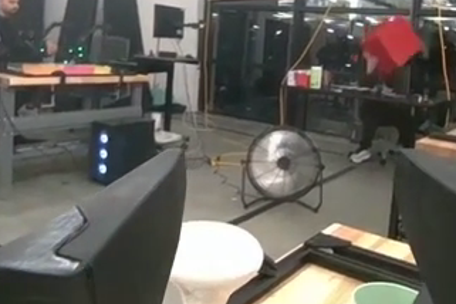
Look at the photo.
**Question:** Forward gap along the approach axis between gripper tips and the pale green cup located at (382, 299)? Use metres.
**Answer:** 0.27 m

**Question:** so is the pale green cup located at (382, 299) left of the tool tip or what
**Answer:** no

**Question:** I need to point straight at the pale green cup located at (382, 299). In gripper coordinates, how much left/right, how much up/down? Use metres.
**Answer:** right by 0.12 m and down by 0.30 m

